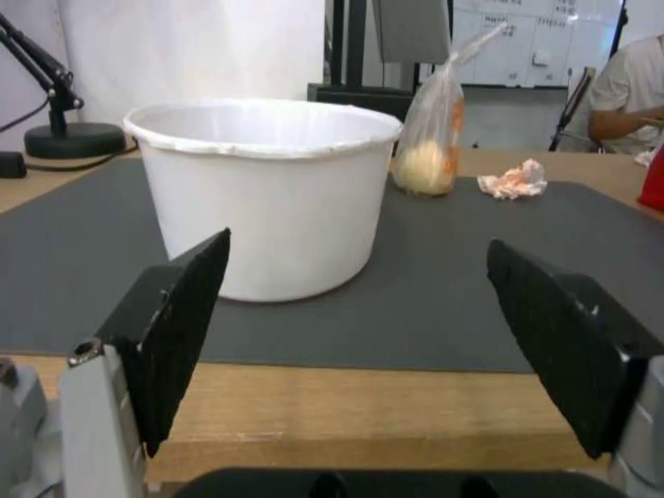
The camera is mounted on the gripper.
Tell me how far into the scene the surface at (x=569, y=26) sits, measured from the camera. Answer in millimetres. 2708 millimeters
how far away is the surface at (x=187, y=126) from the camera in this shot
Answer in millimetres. 325 millimeters
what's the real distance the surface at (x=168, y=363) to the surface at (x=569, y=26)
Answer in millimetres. 3573 millimeters
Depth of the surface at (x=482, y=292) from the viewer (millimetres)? 274 millimeters
